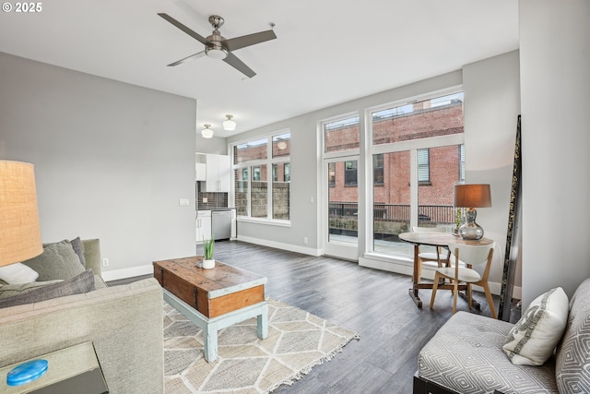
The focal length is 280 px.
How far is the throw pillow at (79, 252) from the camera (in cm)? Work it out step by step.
Edge pixels: (74, 238), (84, 265)
Real size ≈ 27.9 cm
Size in pixels = sqrt((84 - 74)^2 + (265 - 238)^2) = 29 px
Distance from the camera = focal length * real size / size in pixels = 280 * 27.9 / 29 = 269.4 cm
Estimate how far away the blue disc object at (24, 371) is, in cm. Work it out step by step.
Edge pixels: (6, 379), (48, 365)
Real size ≈ 15.2 cm
Size in pixels = sqrt((48 - 6)^2 + (379 - 365)^2) = 44 px
Distance from the camera = focal length * real size / size in pixels = 280 * 15.2 / 44 = 96.7 cm
